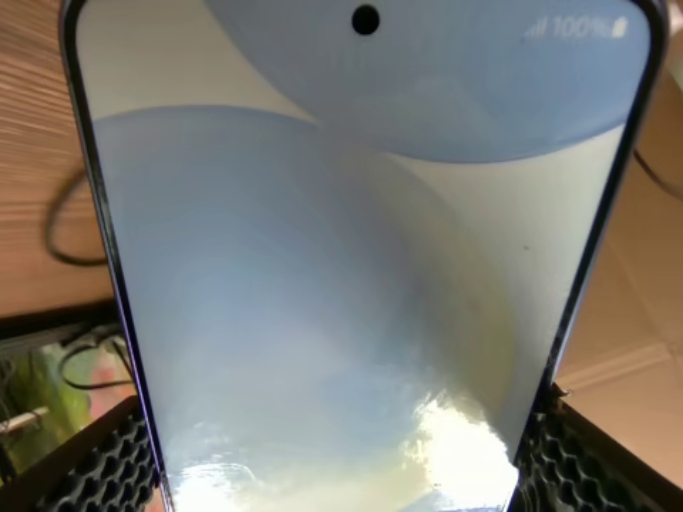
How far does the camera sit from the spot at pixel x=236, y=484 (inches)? 3.7
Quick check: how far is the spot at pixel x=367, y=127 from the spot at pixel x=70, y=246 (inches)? 12.3
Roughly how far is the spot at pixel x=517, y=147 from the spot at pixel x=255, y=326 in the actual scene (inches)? 1.9
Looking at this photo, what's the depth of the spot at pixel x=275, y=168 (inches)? 2.5
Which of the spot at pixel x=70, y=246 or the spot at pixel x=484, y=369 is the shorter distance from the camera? spot at pixel x=484, y=369
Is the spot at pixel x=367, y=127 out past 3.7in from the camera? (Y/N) N
